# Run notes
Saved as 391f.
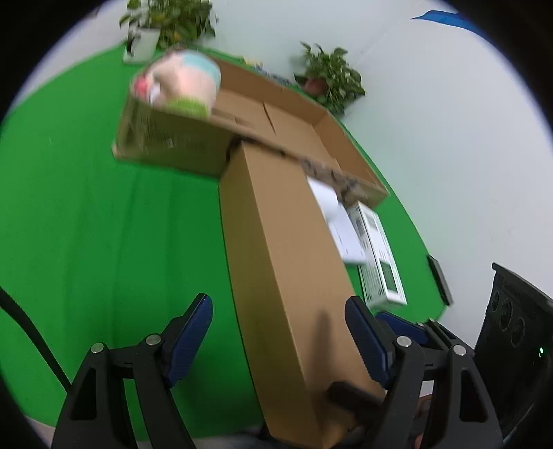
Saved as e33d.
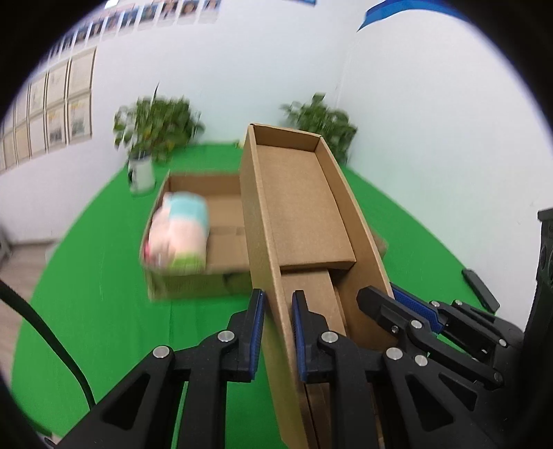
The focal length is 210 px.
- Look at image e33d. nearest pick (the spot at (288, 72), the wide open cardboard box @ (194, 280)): The wide open cardboard box @ (194, 280)
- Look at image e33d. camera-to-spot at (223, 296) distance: 31 cm
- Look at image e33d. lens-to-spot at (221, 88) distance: 95 cm
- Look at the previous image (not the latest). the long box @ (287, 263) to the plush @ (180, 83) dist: 19 cm
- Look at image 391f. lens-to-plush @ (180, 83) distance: 14 cm
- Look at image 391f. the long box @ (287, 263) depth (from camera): 14 cm
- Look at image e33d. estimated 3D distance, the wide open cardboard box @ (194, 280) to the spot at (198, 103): 115 cm
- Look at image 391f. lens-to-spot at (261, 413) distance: 12 cm
